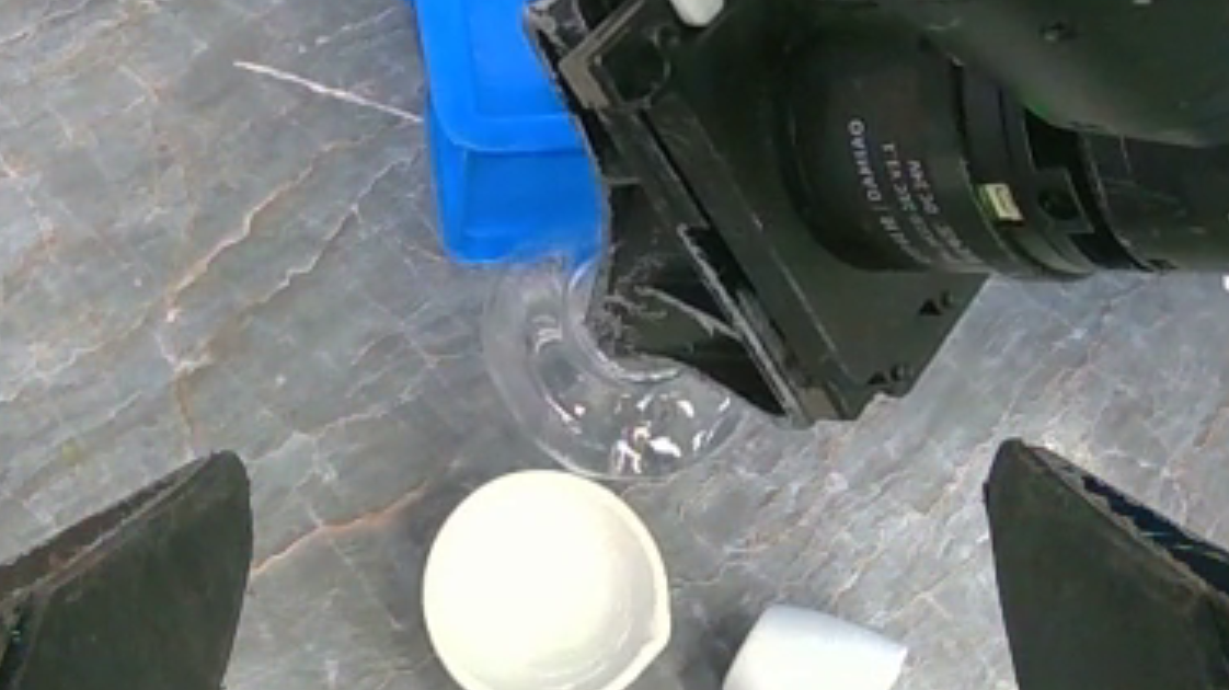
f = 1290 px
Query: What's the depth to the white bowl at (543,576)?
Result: 13.8 in
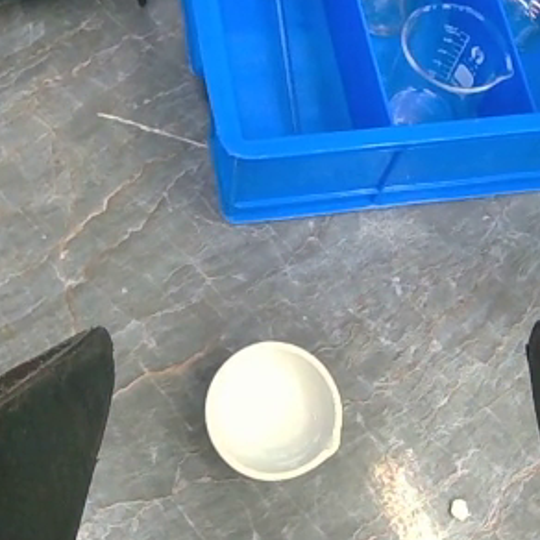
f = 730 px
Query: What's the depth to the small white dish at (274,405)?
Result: 13.9 in
